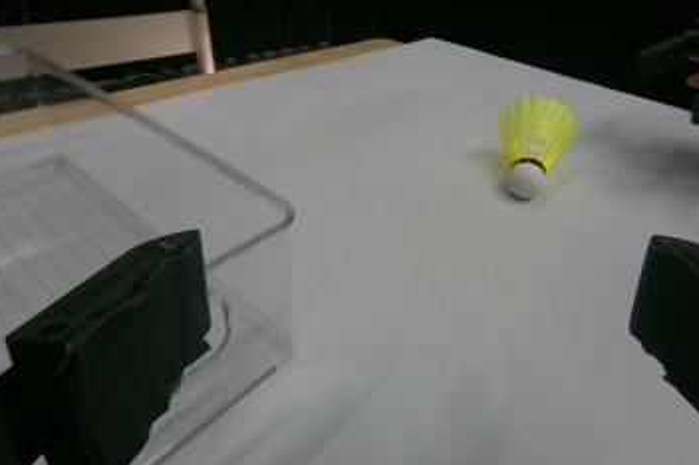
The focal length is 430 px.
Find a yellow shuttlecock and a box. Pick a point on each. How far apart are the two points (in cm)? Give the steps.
Yellow shuttlecock: at (539, 124), depth: about 33.7 cm
Box: at (86, 181), depth: about 29.4 cm
Offset in the image plane: about 33.2 cm
Depth offset = 33.7 - 29.4 = 4.3 cm
Total distance = sqrt(offset in the image plane^2 + depth offset^2) = sqrt(33.2^2 + 4.3^2) = 33.5 cm
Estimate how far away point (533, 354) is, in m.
0.212
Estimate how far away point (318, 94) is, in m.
0.460
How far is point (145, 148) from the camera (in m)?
0.217
